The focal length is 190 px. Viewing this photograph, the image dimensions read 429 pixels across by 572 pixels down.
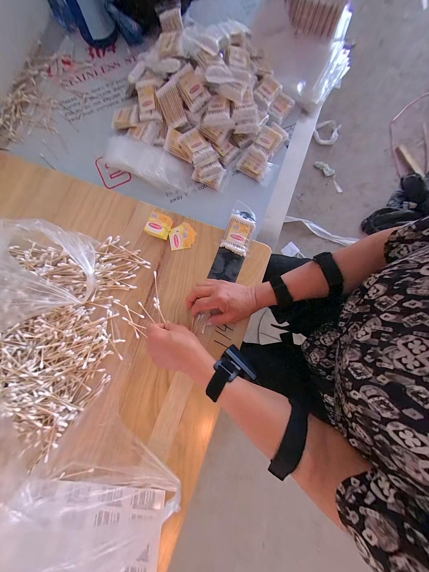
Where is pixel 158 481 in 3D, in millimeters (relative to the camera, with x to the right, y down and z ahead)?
(-99, 346, 333)

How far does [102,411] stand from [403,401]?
0.44 metres

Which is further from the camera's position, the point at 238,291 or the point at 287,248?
the point at 287,248

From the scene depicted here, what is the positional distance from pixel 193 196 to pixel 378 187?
109.8 cm

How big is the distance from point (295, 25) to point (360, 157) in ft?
2.34

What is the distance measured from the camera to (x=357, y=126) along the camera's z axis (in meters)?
0.95

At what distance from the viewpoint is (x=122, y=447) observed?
34.9 centimetres

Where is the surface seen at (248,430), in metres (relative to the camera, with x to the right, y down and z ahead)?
(0.046, 0.194, 0.252)

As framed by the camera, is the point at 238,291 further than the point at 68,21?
No

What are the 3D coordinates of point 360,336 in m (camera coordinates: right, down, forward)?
(0.164, 0.056, 0.211)

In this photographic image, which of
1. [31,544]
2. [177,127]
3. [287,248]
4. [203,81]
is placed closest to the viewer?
[31,544]

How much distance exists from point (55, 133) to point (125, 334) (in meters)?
0.56

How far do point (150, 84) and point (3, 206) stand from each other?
0.43 meters

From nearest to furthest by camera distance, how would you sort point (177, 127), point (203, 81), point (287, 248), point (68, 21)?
point (203, 81)
point (177, 127)
point (68, 21)
point (287, 248)

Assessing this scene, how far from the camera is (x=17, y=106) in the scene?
1.590ft

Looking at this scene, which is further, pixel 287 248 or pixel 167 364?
pixel 287 248

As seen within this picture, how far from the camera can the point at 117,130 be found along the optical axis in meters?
0.47

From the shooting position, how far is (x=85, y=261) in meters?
0.34

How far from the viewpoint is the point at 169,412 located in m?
0.36

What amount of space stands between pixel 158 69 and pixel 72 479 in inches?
33.60

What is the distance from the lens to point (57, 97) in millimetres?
496

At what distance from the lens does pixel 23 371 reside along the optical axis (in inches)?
13.13

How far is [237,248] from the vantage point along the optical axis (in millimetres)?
399
